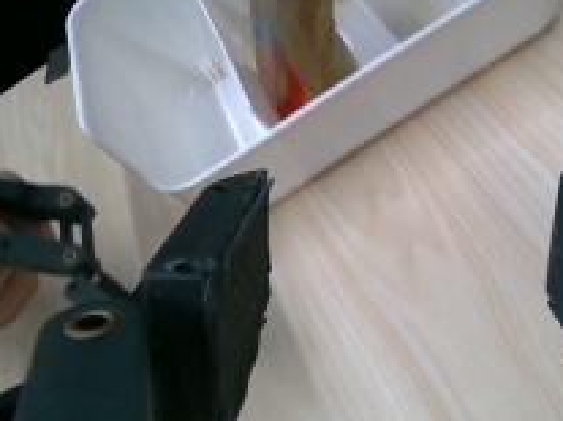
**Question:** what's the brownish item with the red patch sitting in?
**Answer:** The white divided tray

**Question:** Depth estimate for the spot at column 112, row 148, please. No need to be exact. Say it as you would aloud.
**Answer:** twenty-seven centimetres

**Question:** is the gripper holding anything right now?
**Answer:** No, nothing between the jaws

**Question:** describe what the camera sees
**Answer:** A black gripper is open above a light wood-grain surface, with a white divided tray holding a brownish item with red and blue markings at the top and part of a hand at the left edge.

